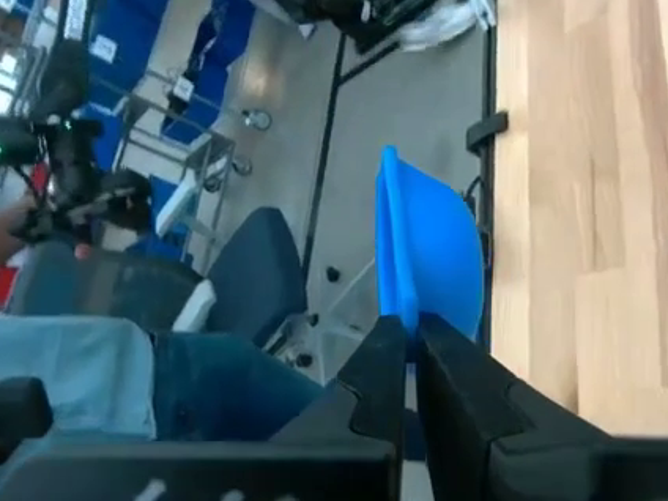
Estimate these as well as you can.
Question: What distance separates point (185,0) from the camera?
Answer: 3.36 m

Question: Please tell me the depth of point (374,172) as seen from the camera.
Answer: 2.25 m

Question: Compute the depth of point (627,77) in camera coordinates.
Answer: 0.47 m

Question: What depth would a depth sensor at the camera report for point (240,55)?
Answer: 3.52 m

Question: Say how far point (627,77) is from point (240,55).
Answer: 3.39 m

